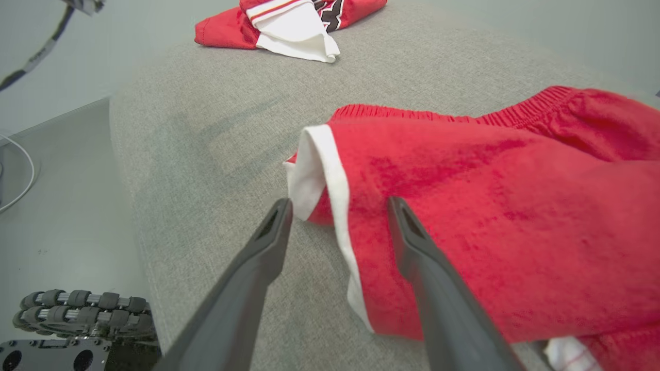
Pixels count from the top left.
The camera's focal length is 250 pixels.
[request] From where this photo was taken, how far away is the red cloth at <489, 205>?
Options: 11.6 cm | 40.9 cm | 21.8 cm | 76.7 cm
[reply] 11.6 cm
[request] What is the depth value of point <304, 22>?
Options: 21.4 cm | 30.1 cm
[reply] 30.1 cm
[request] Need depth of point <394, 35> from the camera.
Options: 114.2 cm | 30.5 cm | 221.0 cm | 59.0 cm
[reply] 30.5 cm
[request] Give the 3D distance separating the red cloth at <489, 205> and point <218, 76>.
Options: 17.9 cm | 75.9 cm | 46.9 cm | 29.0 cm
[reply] 29.0 cm
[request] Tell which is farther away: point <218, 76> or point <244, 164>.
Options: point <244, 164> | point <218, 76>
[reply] point <218, 76>
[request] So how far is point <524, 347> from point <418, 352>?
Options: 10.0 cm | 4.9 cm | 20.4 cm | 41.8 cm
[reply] 4.9 cm
